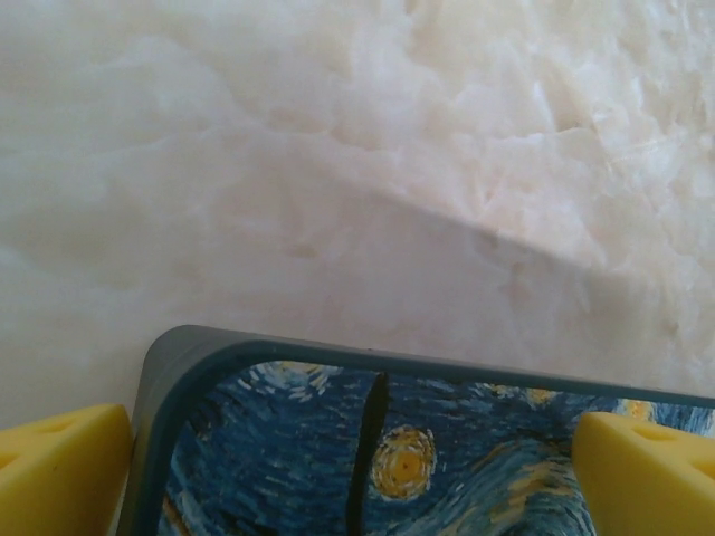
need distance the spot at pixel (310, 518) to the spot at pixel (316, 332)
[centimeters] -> The spot at pixel (310, 518) and the spot at pixel (316, 332) sit about 7.8 cm from each other.
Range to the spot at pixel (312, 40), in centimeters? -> In camera coordinates, the spot at pixel (312, 40) has a depth of 15.2 cm.
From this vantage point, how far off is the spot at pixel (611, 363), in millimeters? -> The range from the camera to the spot at pixel (611, 363) is 226 mm.
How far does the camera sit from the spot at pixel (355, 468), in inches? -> Along the camera's viewing axis, the spot at pixel (355, 468) is 3.0 in out.
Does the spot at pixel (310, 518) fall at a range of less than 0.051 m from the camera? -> No
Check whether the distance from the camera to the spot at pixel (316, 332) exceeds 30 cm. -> No
